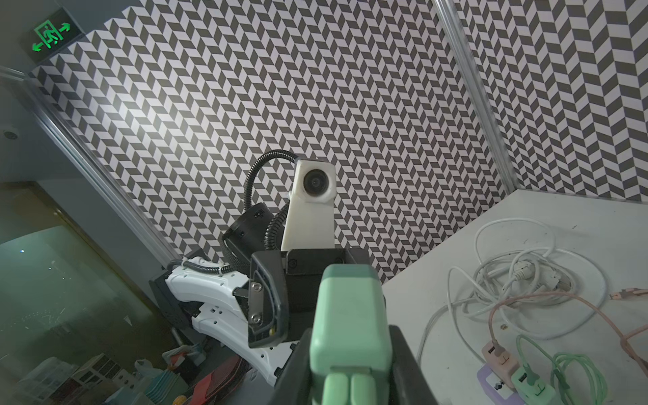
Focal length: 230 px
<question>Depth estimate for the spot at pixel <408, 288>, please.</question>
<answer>64 cm</answer>
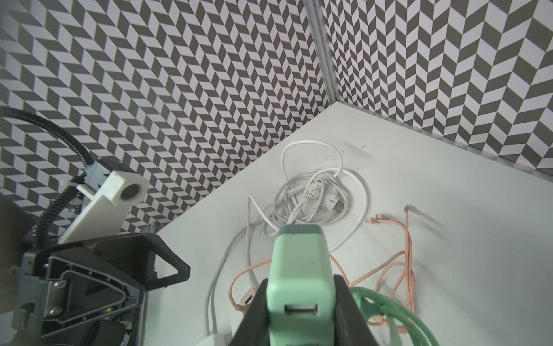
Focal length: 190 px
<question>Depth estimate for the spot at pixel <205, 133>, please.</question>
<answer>57 cm</answer>
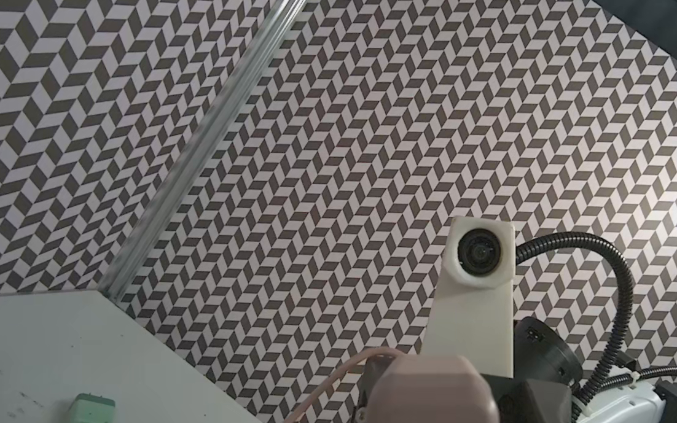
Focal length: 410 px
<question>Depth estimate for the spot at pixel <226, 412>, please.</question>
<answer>71 cm</answer>
